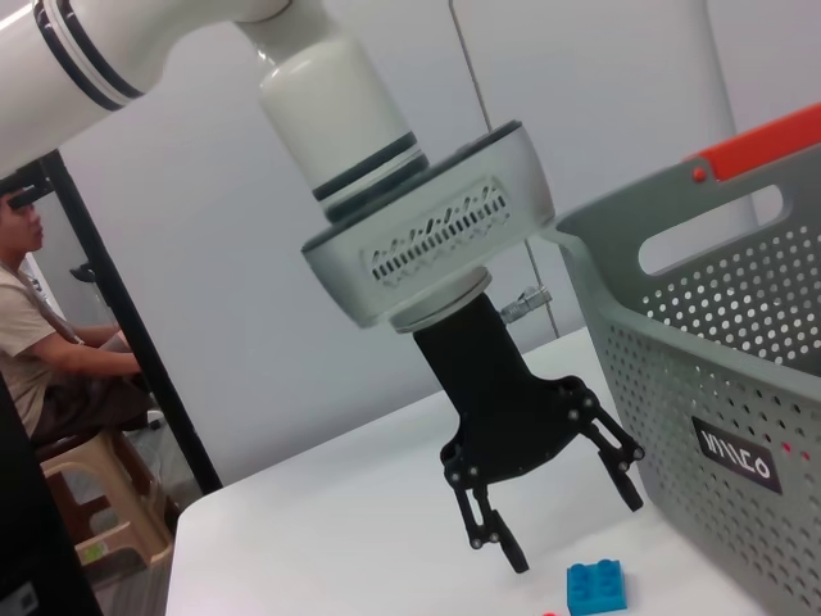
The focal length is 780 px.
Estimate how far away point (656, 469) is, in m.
0.445
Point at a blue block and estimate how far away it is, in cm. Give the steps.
Position in the image: (594, 584)
Edges: (568, 590), (624, 584)
Apparent size = sqrt((624 - 568)**2 + (590 - 584)**2) = 56 px
Actual size ~ 3.1 cm
Distance from the camera = focal length * actual size / apparent size = 780 * 3.1 / 56 = 43.2 cm
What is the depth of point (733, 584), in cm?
41.4
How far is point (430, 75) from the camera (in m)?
0.746
